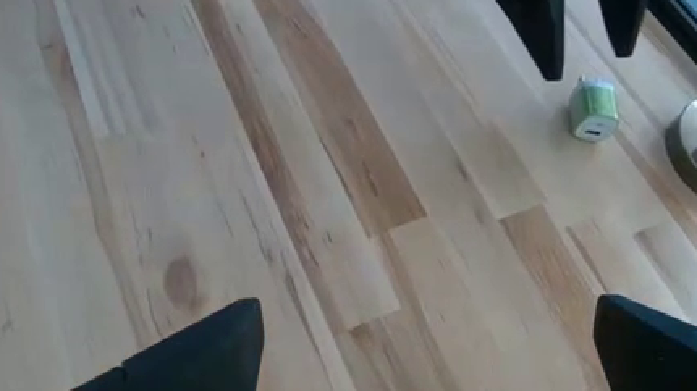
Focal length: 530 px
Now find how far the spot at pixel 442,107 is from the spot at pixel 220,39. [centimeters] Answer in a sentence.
The segment joining the spot at pixel 220,39 and the spot at pixel 442,107 has a length of 16.9 cm.
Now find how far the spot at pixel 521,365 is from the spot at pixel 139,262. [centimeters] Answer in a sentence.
The segment joining the spot at pixel 139,262 and the spot at pixel 521,365 has a length of 22.6 cm.
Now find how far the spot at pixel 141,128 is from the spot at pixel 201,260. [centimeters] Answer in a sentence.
The segment joining the spot at pixel 201,260 and the spot at pixel 141,128 has a length of 10.1 cm.
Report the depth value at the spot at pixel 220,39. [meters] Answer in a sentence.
The spot at pixel 220,39 is at a depth of 0.393 m.
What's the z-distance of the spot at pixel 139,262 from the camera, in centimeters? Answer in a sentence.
The spot at pixel 139,262 has a depth from the camera of 29.8 cm.
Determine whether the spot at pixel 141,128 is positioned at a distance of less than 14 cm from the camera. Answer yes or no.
No.
